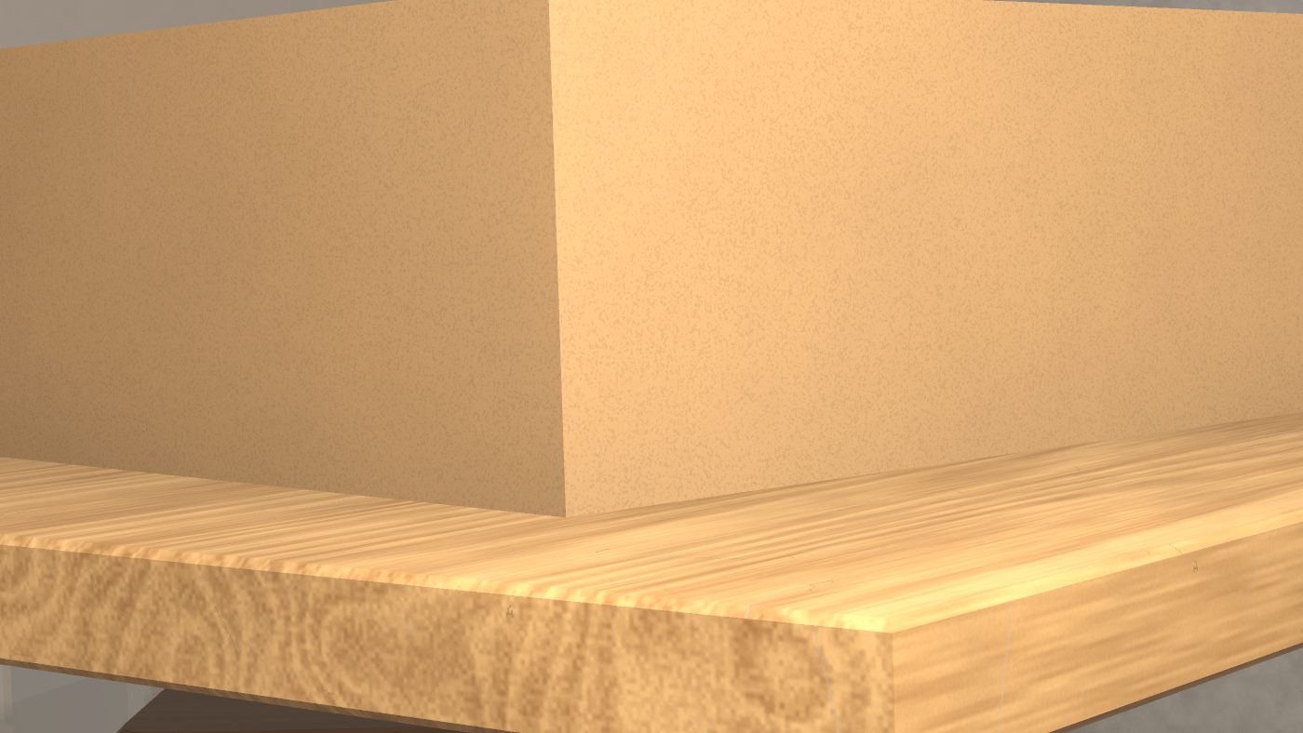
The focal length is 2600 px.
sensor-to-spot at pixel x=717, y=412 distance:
24.3 inches.
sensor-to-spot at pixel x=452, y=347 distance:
24.1 inches.
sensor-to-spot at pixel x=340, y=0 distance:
195.1 inches.
